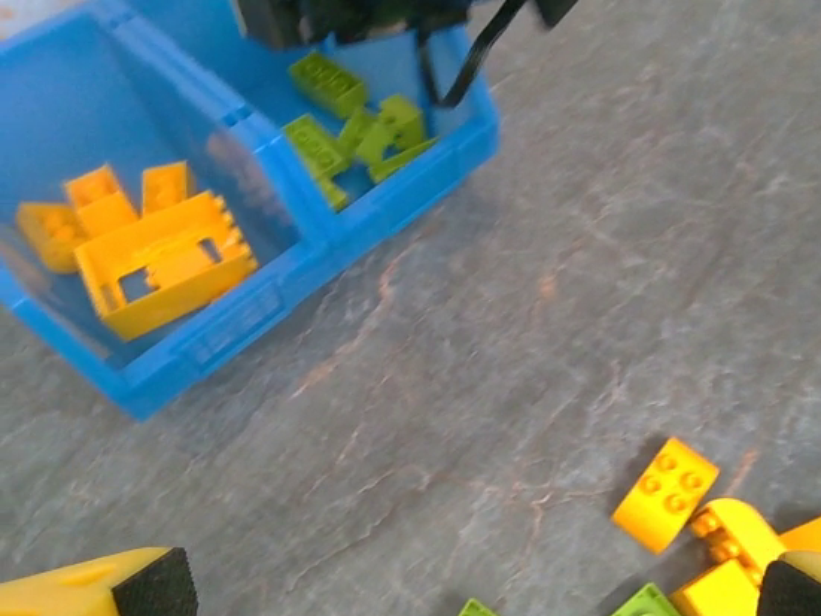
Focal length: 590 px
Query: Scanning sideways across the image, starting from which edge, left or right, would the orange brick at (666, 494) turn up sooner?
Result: right
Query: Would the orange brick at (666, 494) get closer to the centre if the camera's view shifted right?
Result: yes
